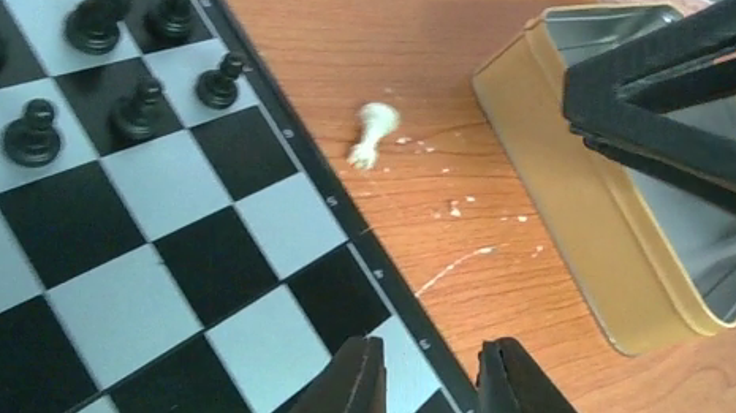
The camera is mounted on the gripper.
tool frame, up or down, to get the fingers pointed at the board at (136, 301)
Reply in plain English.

Shift down.

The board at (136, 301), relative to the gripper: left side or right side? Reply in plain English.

Confirmed: left.

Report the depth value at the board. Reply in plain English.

About 18 cm from the camera.

